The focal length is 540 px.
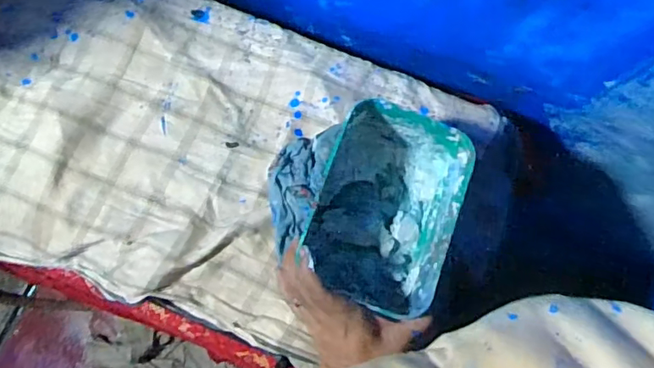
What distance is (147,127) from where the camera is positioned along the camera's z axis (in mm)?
688

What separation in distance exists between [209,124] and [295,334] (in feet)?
0.916

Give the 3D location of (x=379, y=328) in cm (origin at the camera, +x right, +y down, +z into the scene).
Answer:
(5.0, 13.7, 51.7)

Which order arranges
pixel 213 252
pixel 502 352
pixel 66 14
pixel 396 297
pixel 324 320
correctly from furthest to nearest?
pixel 66 14
pixel 213 252
pixel 396 297
pixel 324 320
pixel 502 352

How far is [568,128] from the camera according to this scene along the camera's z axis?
2.605 feet

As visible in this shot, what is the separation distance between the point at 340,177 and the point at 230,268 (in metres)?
0.168

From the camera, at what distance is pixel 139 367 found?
1358 millimetres

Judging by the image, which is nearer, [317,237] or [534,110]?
[317,237]

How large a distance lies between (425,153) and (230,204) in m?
0.238

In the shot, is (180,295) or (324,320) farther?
(180,295)

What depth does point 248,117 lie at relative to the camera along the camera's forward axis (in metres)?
0.686

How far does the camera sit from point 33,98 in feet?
2.238

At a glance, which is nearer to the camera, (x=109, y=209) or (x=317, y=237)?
(x=317, y=237)

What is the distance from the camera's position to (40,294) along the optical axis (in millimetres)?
1448

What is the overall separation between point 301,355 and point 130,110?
0.368 meters

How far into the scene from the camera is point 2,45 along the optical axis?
713 mm

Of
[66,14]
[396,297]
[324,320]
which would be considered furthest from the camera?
[66,14]

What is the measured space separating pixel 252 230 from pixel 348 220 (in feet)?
0.368

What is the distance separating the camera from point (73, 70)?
0.690 m

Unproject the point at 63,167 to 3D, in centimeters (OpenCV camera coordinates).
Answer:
(-32.2, -2.0, 66.7)

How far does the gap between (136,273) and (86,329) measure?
38.14 inches

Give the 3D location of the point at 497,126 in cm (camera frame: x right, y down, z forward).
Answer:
(21.6, -7.3, 69.0)

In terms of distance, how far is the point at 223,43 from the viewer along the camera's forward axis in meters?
0.710
